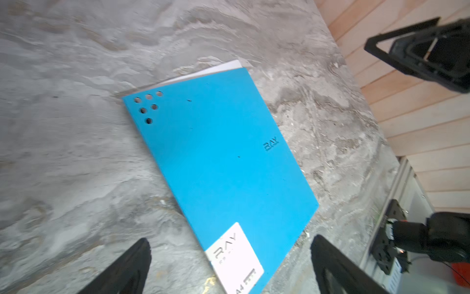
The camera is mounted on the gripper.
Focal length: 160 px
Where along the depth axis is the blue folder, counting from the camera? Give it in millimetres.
262
